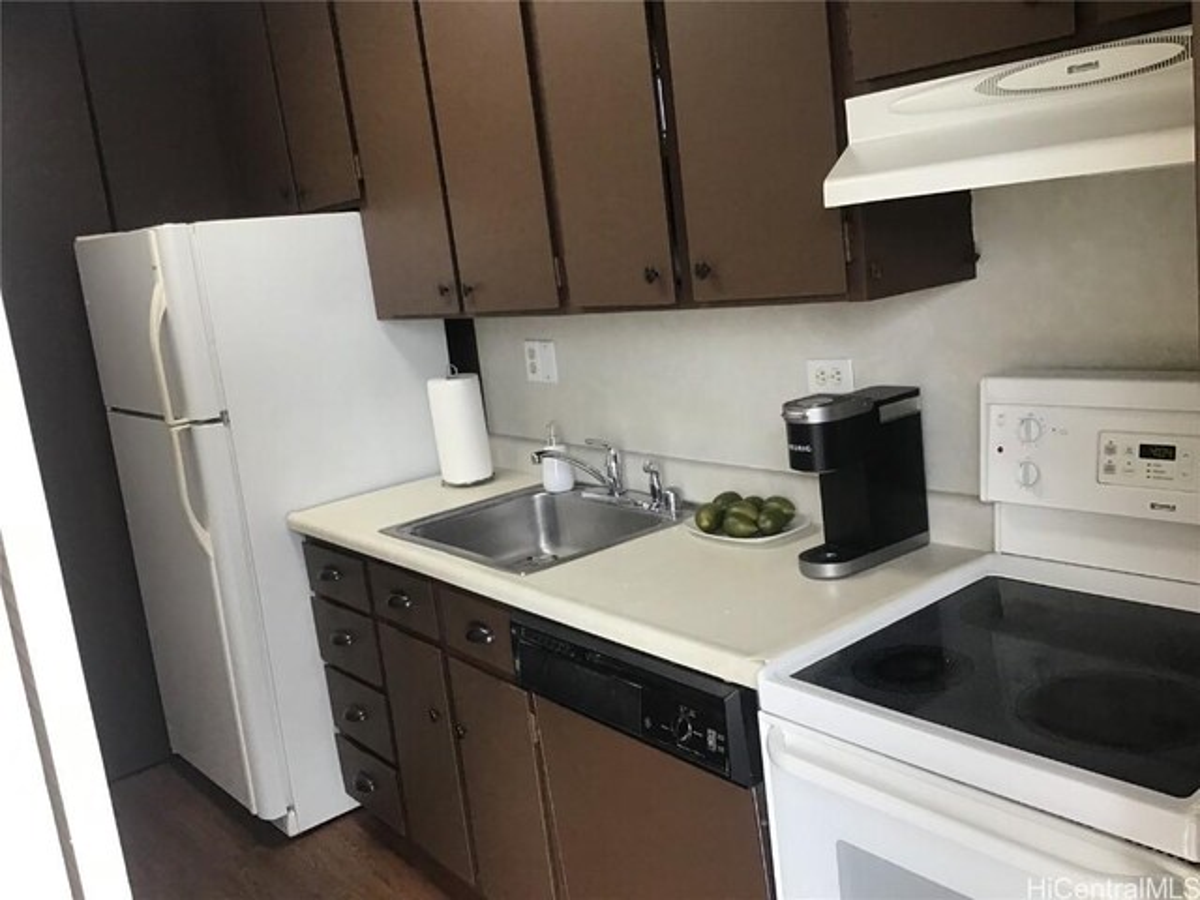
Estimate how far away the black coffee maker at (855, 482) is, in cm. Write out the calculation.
Edge pixels: (855, 389), (855, 574)
True size ≈ 32.2 cm
Size in pixels = 574 - 389 = 185 px
Focal length ≈ 1080 px
Depth = focal length × true size / size in pixels = 1080 × 32.2 / 185 = 188.0 cm
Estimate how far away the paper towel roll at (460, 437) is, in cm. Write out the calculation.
Edge pixels: (451, 374), (469, 486)
True size ≈ 30.4 cm
Size in pixels = √((469 - 451)² + (486 - 374)²) = 113 px
Depth = focal length × true size / size in pixels = 1080 × 30.4 / 113 = 290.5 cm
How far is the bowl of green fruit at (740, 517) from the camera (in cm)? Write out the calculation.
Edge pixels: (693, 513), (809, 524)
True size ≈ 23.3 cm
Size in pixels = √((809 - 693)² + (524 - 513)²) = 117 px
Depth = focal length × true size / size in pixels = 1080 × 23.3 / 117 = 215.1 cm
